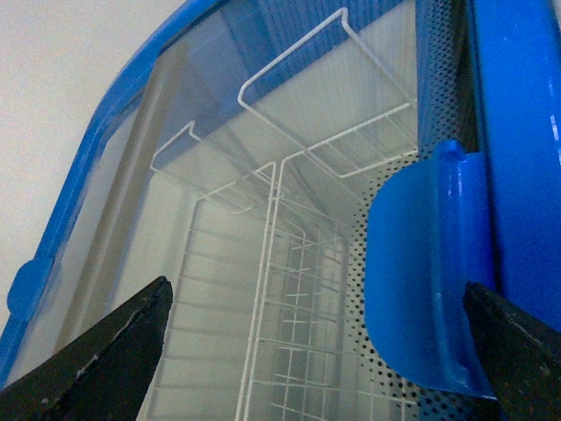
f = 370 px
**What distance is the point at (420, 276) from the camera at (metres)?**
0.113

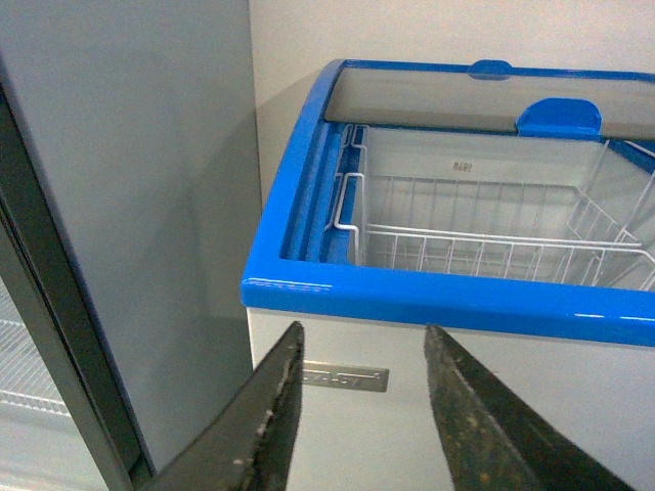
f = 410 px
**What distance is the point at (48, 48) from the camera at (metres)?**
0.319

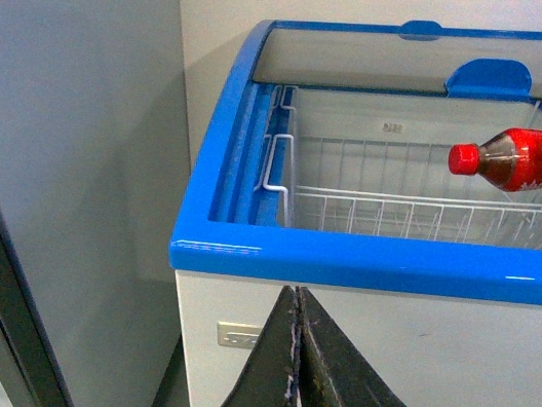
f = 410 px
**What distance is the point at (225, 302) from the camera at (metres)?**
0.280

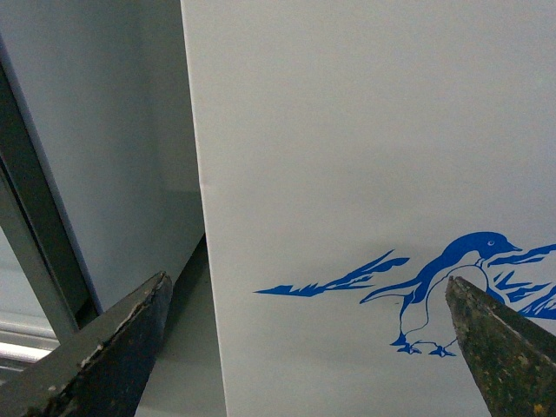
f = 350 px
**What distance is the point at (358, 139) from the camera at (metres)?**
0.194

